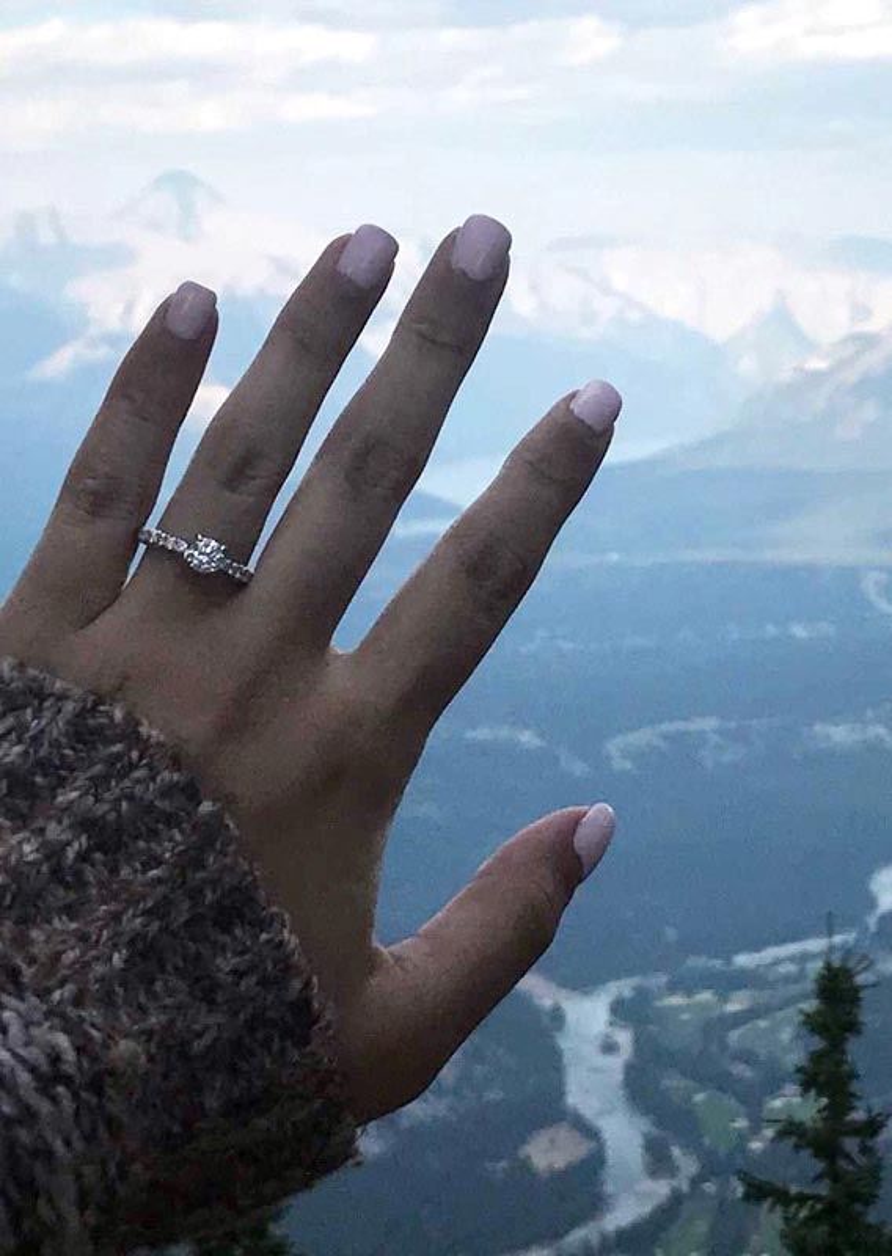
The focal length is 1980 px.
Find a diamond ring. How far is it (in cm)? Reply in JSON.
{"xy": [198, 553], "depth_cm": 32.4}
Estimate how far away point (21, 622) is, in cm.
32.7
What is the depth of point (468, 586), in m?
0.332
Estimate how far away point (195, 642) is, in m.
0.324
